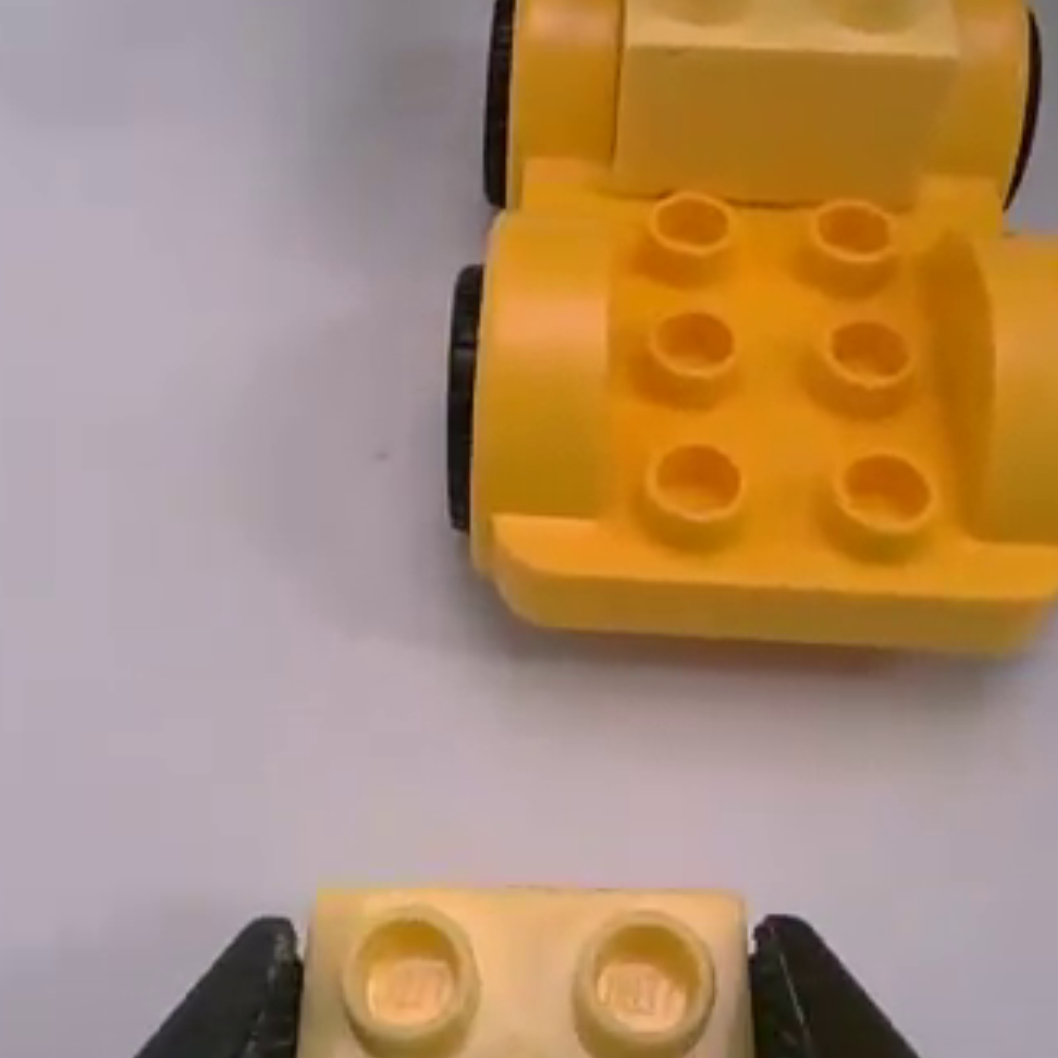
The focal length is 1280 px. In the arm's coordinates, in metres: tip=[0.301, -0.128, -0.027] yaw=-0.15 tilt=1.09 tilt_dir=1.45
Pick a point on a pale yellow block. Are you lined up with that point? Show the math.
Pale yellow block: pixel (785, 34)
Where the gripper would land if it went straight down: (507, 997)
Gap right in the picture ≈ 0.029 m
Gap up in the picture ≈ 0.082 m
Picture right, in the arm's axes = (cos(yaw), sin(yaw)) = (cos(-0.15), sin(-0.15)) = (0.989, -0.149)
Picture up, in the arm's axes = (-sin(yaw), cos(yaw)) = (0.149, 0.989)
Move = gap right × picture right + gap up × picture up = 0.029 × (0.989, -0.149) + 0.082 × (0.149, 0.989) = (0.041, 0.077) m
Target = tip + move = (0.301, -0.128) + (0.041, 0.077) = (0.342, -0.051) m
Distance to move = √(0.041² + 0.077²) = 0.087 m
Lined up (within 0.02 m)? 0.087 ≥ 0.02, so no
